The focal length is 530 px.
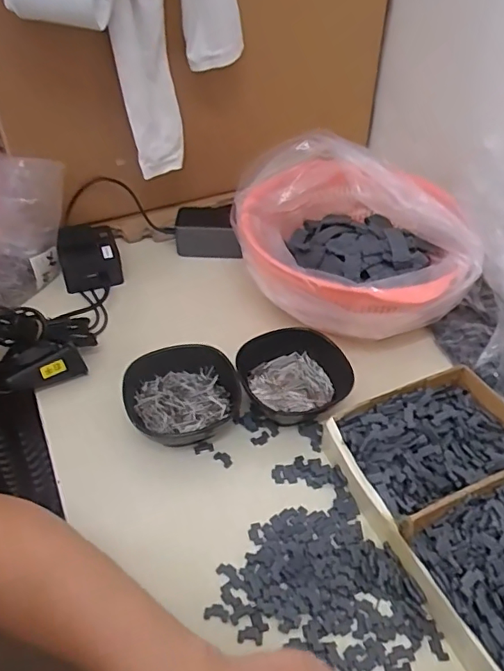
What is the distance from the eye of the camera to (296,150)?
0.646 m

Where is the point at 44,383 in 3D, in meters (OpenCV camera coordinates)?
(-0.214, 0.049, 0.542)

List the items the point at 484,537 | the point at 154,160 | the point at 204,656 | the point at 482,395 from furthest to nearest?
the point at 154,160 → the point at 482,395 → the point at 484,537 → the point at 204,656

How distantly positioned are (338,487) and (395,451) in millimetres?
60

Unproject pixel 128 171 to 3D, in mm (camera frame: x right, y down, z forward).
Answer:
(-161, -213, 683)

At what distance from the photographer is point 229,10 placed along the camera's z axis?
23.11 inches

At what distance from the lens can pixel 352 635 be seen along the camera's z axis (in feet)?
1.283

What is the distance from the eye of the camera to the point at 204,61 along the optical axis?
60.1cm

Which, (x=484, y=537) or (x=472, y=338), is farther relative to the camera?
(x=472, y=338)

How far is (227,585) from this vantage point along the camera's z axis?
416 mm

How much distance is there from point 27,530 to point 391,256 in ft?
1.433

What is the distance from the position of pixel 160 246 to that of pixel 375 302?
34.7cm

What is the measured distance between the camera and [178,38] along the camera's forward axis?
23.32 inches

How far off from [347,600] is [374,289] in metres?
0.269

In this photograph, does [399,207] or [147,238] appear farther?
[147,238]

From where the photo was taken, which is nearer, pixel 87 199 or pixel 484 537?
pixel 484 537

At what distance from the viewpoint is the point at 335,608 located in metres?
0.402

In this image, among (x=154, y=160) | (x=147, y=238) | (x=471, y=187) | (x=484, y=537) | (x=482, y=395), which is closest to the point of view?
(x=484, y=537)

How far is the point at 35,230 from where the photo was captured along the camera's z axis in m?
0.623

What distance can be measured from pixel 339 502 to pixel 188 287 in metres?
0.351

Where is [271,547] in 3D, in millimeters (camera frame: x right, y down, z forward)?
(16, 173, 434)

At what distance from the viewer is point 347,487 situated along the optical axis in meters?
0.477

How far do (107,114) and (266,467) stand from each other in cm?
44.5
